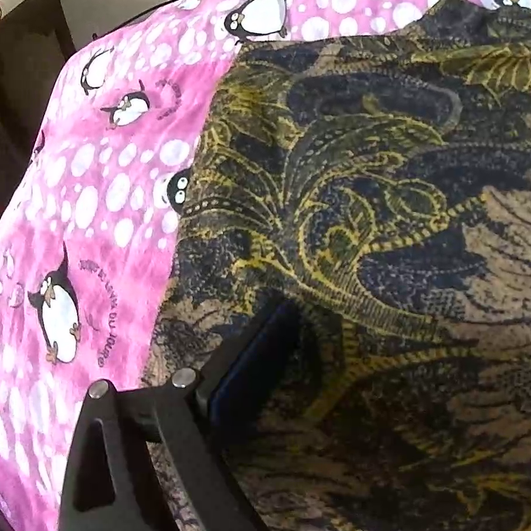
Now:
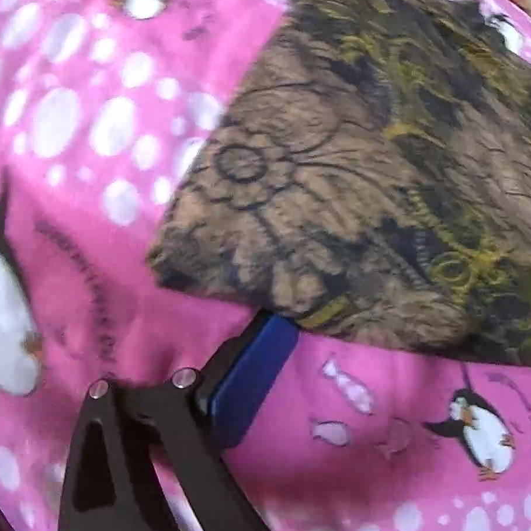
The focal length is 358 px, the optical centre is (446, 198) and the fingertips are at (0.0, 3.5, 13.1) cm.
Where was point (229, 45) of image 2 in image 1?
[137, 341]
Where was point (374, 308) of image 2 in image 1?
out of view
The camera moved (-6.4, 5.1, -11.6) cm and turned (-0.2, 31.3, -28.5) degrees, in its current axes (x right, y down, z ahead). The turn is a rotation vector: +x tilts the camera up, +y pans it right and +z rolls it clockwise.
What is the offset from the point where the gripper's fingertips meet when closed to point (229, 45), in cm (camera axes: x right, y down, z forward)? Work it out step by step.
In image 1: (137, 341)
Lens distortion: too large to triangulate
Depth ~ 12.6 cm
Right of the camera ~ -9.6 cm
Down from the camera ~ -6.7 cm
From the fingertips = (right, down, depth) - fingertips = (-9.6, -6.7, 12.6) - (0.0, 3.5, 13.1) = (-9.6, -10.2, -0.5) cm
Would the fingertips close on that exact spot? no
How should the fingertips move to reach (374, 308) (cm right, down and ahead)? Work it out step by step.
In image 1: out of view, so can't triangulate
Depth ~ 11.8 cm
Right of the camera ~ -2.5 cm
Down from the camera ~ 3.8 cm
From the fingertips = (right, down, depth) - fingertips = (-2.5, 3.8, 11.8) - (0.0, 3.5, 13.1) = (-2.5, 0.3, -1.3) cm
Would the fingertips close on that exact spot? maybe
